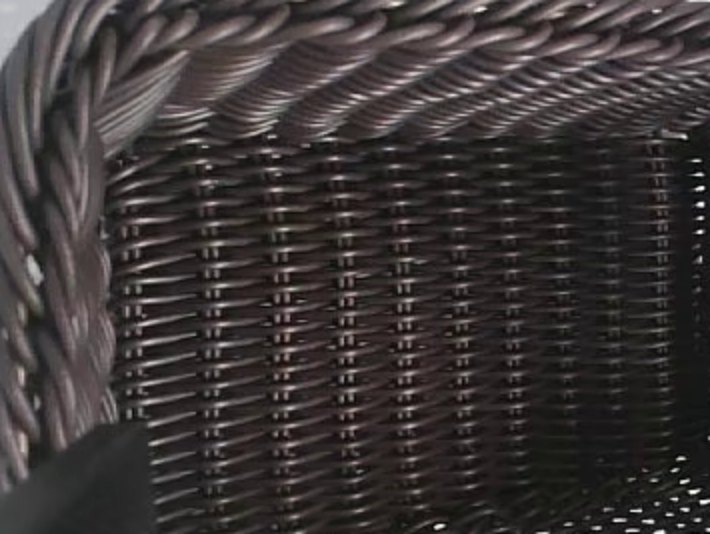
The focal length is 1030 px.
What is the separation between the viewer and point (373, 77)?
22.8 centimetres

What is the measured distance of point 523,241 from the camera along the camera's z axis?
324mm

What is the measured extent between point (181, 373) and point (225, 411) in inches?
0.66

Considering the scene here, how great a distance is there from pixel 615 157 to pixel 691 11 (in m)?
0.110

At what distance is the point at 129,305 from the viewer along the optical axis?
27.2cm

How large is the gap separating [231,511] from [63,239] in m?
0.135

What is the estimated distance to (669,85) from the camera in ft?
0.848

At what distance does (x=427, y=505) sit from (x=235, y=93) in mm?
142

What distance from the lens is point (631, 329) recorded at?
0.345 m

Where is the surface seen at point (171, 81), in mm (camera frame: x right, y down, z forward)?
(-36, -37, 208)

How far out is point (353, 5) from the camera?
19.3cm

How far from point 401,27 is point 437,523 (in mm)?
172

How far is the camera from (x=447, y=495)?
1.048ft

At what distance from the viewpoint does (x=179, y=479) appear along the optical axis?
0.927ft

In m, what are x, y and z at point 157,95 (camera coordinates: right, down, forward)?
(-0.039, -0.035, 0.212)

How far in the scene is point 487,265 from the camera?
0.318 metres

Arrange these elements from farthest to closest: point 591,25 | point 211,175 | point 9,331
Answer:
point 211,175, point 591,25, point 9,331

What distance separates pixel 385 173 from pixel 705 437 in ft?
0.519

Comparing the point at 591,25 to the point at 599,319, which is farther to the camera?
the point at 599,319

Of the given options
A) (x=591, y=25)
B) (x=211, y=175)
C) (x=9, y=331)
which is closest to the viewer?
(x=9, y=331)

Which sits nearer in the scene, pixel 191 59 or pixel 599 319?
pixel 191 59

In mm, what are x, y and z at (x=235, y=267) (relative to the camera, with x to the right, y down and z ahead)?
(-32, 0, 284)

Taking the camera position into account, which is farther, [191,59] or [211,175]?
[211,175]
